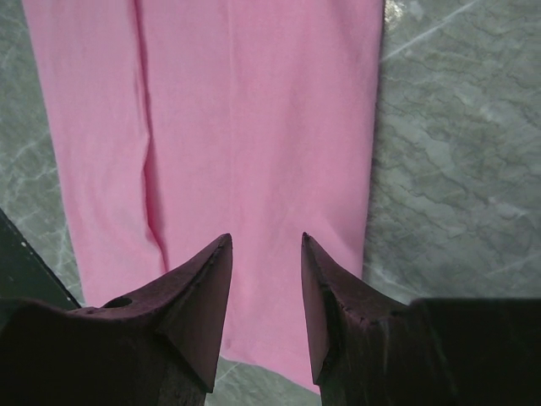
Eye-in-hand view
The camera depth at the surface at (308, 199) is 19.5cm.
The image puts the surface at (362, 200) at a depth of 18.3cm.
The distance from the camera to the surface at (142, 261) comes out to 28.5cm.
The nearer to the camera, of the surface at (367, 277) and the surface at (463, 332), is the surface at (463, 332).
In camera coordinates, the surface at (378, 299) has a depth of 7.9cm.
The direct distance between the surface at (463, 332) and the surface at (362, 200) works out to 15.4cm.
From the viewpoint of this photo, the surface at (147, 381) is 6.2cm away.
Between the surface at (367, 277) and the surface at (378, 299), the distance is 13.0cm.
